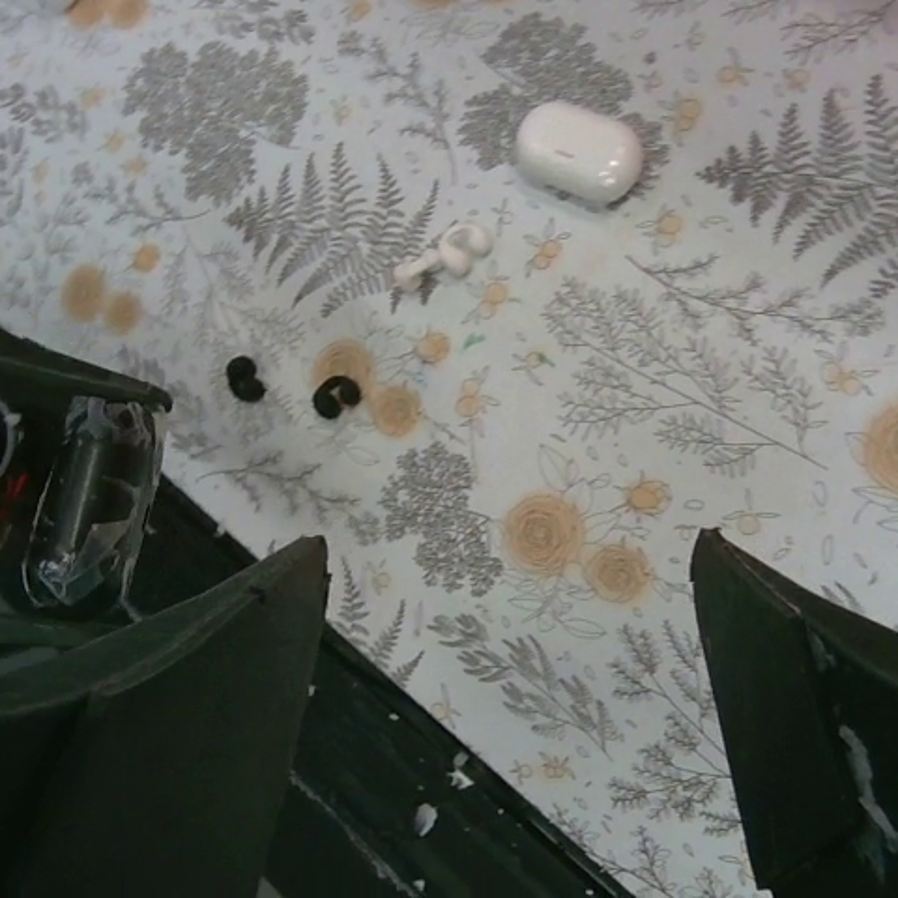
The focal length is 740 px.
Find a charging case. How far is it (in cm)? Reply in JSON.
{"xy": [577, 150], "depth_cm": 35.5}
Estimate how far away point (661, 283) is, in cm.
35.8
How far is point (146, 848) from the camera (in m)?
0.077
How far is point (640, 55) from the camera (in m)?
0.375
